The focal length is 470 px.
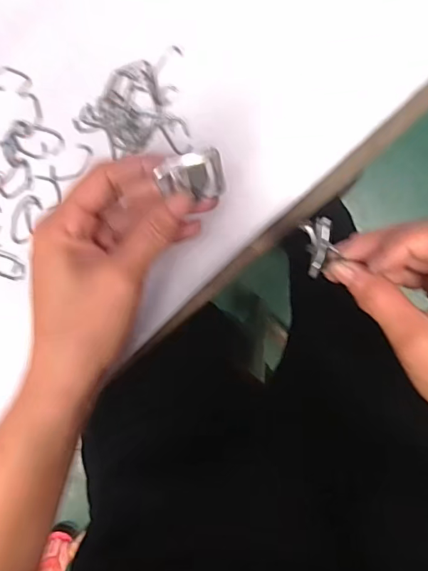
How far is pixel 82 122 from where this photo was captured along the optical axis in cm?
32.5

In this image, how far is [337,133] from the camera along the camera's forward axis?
308mm

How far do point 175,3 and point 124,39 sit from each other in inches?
1.65

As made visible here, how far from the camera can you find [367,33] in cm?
30.1

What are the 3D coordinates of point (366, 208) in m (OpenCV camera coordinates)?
(0.347, -0.177, 1.059)

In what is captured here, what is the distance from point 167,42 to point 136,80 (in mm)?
33

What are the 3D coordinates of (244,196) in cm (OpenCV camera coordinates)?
(2.1, -6.2, 31.8)

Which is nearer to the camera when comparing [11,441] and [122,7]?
[11,441]

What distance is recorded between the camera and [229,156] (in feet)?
1.045

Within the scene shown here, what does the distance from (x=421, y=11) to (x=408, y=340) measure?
21.5cm

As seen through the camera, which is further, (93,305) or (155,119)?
(155,119)

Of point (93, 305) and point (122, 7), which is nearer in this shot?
point (93, 305)

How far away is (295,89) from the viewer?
1.025ft

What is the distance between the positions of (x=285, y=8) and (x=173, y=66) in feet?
0.280

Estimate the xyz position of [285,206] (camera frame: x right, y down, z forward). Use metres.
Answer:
(0.049, -0.054, 0.315)

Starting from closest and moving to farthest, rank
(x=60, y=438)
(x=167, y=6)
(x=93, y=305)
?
(x=93, y=305), (x=60, y=438), (x=167, y=6)

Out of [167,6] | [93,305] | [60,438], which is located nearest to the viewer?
[93,305]

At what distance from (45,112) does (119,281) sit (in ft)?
0.589

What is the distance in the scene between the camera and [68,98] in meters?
0.323

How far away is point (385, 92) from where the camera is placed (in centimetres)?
30.2

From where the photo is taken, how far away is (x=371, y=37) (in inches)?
11.84

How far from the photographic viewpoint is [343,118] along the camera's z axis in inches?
12.11

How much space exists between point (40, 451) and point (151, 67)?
0.817ft
